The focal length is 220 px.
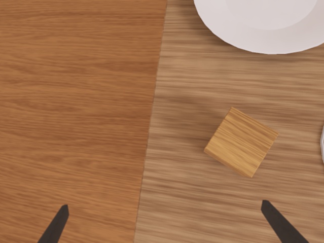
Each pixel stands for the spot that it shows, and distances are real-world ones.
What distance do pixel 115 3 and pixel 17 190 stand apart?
111.3 cm

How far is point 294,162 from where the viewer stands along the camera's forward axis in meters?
0.260

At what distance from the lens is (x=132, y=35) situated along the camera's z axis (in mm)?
1161

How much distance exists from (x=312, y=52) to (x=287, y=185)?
6.55 inches

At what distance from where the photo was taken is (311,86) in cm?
27.4

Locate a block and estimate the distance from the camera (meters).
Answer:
(241, 142), 0.224 meters

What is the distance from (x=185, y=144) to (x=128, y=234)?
84.2cm

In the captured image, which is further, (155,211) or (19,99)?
(19,99)

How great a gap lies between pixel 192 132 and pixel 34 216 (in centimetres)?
109.5

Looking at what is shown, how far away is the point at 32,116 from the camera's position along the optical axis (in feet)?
3.794

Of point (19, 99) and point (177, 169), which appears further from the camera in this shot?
point (19, 99)

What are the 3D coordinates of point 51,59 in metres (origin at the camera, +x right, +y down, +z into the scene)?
(-0.621, -0.346, 1.210)

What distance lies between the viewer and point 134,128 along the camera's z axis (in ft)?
3.464

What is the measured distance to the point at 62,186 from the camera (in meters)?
1.053

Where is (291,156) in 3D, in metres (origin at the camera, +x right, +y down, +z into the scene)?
(0.149, 0.040, 0.262)

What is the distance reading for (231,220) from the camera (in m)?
0.258

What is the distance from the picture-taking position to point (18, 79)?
3.997ft
